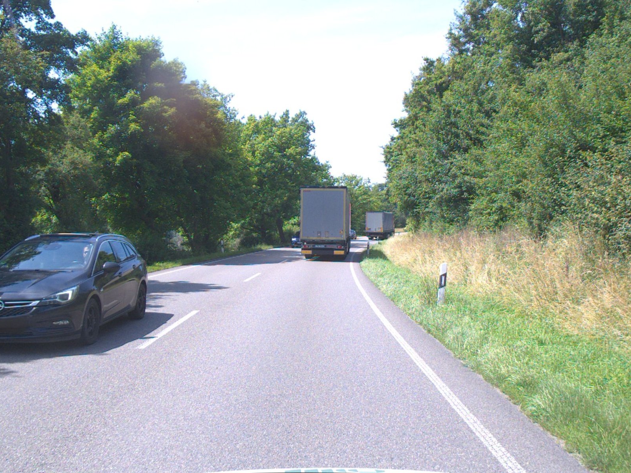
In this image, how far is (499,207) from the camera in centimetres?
2474

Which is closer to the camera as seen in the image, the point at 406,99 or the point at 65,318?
the point at 65,318

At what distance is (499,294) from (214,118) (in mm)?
26844

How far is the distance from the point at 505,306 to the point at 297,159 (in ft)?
169

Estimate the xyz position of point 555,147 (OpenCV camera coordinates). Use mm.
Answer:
(6373, -2265, 17054)

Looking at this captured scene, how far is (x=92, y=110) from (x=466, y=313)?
27.4m

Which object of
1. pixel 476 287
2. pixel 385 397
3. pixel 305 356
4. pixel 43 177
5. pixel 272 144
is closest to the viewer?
pixel 385 397

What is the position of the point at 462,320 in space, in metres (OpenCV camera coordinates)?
(2.37, 1.29, 10.32)

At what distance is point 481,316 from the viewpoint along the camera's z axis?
10.5m

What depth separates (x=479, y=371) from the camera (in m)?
7.41

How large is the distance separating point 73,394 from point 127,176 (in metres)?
34.1

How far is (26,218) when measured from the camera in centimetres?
1948

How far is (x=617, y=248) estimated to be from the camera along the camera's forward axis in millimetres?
13519

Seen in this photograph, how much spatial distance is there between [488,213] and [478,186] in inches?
70.4

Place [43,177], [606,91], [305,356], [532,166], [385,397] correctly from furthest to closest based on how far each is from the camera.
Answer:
[43,177] → [532,166] → [606,91] → [305,356] → [385,397]

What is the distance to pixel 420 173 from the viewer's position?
124ft

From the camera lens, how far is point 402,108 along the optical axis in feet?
199

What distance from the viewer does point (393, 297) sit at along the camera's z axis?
15412mm

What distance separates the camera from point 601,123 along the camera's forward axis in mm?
16254

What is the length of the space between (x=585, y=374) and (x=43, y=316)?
6.95 metres

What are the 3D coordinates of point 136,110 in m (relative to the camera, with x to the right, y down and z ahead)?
(-9.47, -6.32, 33.40)

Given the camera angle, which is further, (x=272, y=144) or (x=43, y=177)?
(x=272, y=144)
